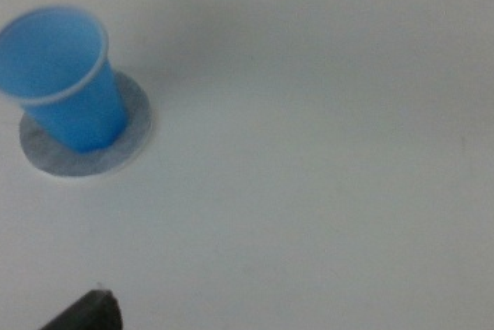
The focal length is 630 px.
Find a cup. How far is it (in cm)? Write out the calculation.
Location: (49, 69)
Endpoints: (29, 114), (107, 36)
Apparent size = sqrt((107 - 29)**2 + (114 - 36)**2) = 110 px
Real size ~ 6.3 cm
Depth = focal length * real size / apparent size = 630 * 6.3 / 110 = 36.1 cm
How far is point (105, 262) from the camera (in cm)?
38.3
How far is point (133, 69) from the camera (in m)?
0.458
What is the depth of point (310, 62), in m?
0.446
